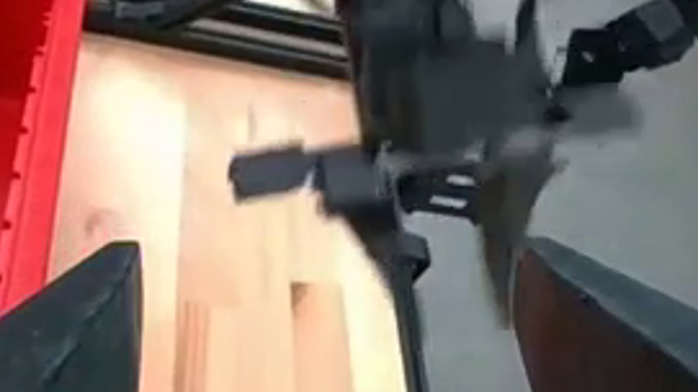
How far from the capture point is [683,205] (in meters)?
2.382

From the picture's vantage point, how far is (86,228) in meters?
0.653

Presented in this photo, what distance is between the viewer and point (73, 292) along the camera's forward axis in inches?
3.38

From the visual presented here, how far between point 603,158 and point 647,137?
0.727 ft

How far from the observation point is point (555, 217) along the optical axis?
216.7cm

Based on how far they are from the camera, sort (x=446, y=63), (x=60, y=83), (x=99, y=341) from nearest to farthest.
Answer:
(x=99, y=341) < (x=446, y=63) < (x=60, y=83)

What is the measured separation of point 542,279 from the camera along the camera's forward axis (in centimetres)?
10.3

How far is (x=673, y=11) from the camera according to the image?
880mm

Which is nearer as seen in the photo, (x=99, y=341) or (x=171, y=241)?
(x=99, y=341)

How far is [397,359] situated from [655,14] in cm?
46.3

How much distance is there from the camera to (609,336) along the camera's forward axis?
8.6cm

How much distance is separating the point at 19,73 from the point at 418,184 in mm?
439

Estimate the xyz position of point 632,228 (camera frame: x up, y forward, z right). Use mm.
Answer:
(-77, 2242, 716)

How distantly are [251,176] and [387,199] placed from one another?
59 millimetres

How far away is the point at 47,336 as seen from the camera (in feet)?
0.244

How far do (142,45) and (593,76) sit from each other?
0.486 metres

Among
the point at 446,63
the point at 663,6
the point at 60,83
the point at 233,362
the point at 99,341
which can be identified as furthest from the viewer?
the point at 663,6

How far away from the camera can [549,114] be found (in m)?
0.372

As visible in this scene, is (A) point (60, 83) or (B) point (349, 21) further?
(A) point (60, 83)

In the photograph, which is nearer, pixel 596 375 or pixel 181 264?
pixel 596 375

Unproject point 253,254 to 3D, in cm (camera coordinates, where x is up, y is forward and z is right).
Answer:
(-4.8, 70.1, -8.1)

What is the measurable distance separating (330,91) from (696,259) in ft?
5.560

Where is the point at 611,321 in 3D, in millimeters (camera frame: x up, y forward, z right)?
(-12, 86, 25)
